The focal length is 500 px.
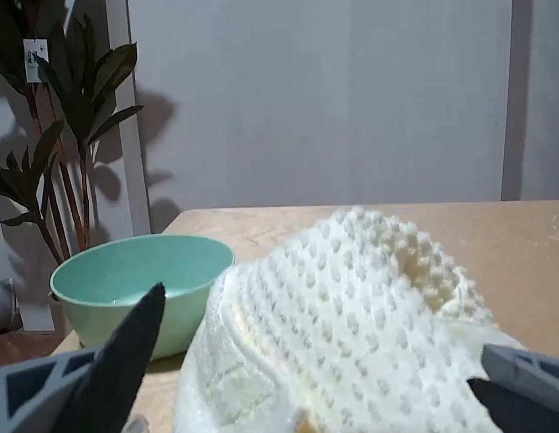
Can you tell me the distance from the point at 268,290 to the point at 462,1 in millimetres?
1555

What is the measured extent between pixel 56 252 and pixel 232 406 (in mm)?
1593

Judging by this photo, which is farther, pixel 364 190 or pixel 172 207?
pixel 172 207

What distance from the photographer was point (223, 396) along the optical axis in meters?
0.193

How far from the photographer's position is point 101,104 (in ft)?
5.096

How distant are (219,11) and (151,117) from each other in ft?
1.489

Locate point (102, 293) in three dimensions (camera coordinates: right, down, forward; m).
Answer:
(-0.134, 0.058, 0.372)

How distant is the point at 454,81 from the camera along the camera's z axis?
153.7 cm

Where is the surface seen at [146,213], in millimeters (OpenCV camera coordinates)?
(-503, -8, 1866)

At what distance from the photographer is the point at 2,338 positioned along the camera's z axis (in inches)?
71.46

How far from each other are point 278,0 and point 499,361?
5.768 feet

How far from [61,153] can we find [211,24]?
0.671 m

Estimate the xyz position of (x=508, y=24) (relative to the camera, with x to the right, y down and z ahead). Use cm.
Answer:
(72.9, -61.4, 147.4)

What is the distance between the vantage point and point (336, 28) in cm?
168.3

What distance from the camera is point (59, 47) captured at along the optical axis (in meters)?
1.459

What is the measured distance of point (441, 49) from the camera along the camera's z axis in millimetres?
1510

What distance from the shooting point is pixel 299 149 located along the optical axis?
1815mm

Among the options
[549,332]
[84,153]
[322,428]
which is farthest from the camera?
[84,153]

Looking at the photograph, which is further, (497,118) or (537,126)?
(537,126)

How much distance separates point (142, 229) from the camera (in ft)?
6.002

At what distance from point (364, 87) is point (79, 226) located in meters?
1.038

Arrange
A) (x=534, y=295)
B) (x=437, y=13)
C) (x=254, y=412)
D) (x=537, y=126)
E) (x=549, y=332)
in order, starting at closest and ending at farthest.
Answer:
(x=254, y=412) → (x=549, y=332) → (x=534, y=295) → (x=437, y=13) → (x=537, y=126)

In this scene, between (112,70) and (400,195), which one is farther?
(400,195)
